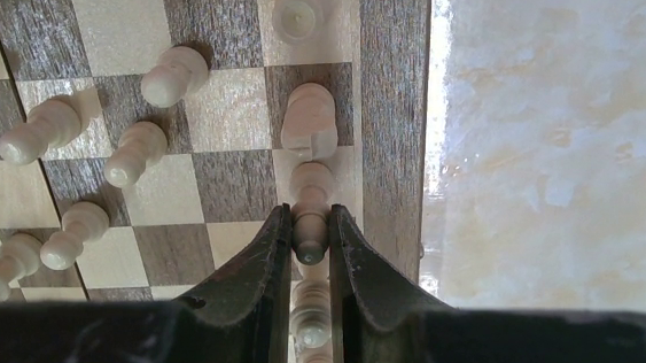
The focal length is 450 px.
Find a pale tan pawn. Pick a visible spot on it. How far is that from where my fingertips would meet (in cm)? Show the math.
Where the fingertips would meet: pixel (313, 215), depth ~ 14.9 cm
Pale tan pawn: pixel (86, 222), depth ~ 16.8 cm
Ahead = object depth - fingertip depth = 16.8 - 14.9 = 1.9 cm
Right of the fingertips ~ -8.6 cm
Down from the fingertips ~ 0.5 cm
Total distance = sqrt(ahead**2 + right**2 + down**2) = sqrt(1.9**2 + (-8.6)**2 + 0.5**2) = 8.8 cm
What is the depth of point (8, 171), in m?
0.17
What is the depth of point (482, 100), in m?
0.18
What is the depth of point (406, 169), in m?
0.17
